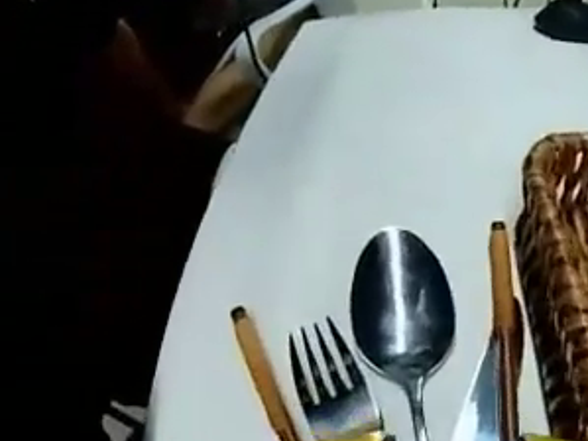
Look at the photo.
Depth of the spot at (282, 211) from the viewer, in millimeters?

240 mm

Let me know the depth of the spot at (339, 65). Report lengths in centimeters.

35.3 cm

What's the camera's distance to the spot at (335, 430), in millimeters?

138 mm

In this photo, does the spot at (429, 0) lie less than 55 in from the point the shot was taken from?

no

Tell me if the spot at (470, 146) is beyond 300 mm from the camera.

no

